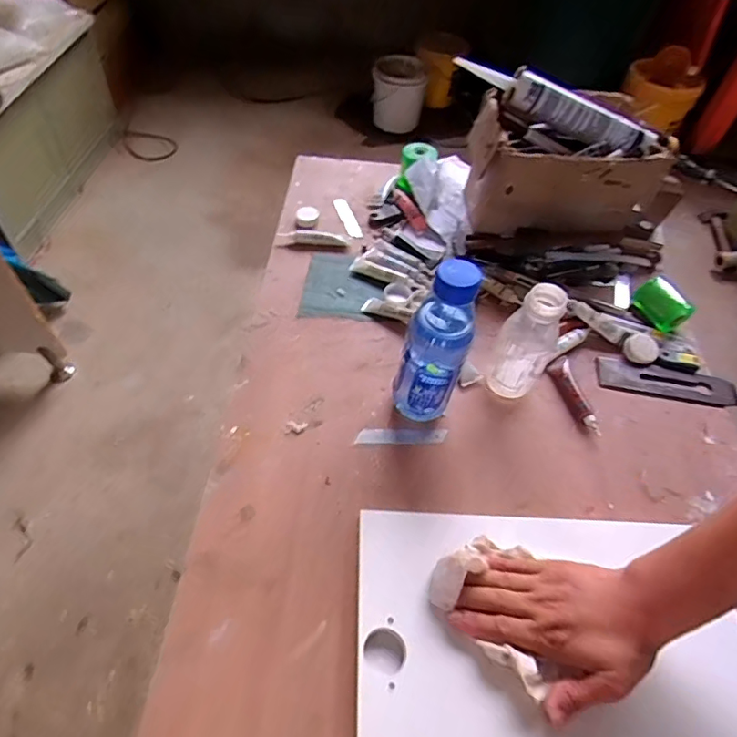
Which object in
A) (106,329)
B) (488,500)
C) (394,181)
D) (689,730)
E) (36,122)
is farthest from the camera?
(36,122)

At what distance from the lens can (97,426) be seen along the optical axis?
127.1 cm

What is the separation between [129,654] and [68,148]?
167.9 centimetres

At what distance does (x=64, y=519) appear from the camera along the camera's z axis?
1.145 m

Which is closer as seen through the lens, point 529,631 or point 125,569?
point 529,631

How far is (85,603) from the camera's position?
1065 mm

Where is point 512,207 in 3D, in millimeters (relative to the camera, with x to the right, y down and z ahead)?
(213, -241, 763)

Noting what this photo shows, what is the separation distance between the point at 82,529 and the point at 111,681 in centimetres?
32.9

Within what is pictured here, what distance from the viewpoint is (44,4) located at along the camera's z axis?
1562 mm

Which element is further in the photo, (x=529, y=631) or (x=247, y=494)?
(x=247, y=494)

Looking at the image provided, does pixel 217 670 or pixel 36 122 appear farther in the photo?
pixel 36 122

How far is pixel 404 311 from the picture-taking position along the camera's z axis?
660mm

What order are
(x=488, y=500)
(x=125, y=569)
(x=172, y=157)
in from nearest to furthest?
(x=488, y=500), (x=125, y=569), (x=172, y=157)

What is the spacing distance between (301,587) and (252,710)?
96 millimetres

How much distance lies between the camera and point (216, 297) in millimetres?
1612

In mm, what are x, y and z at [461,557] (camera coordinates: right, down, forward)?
(79, 162, 450)

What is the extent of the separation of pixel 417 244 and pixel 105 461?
0.969 meters

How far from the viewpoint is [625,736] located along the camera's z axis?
1.330ft

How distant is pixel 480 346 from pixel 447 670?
37.8cm

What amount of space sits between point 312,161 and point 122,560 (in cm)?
94.5

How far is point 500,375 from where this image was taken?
590mm

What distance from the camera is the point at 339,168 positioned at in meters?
0.896

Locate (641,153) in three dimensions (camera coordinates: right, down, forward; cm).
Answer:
(38.4, -30.4, 72.9)
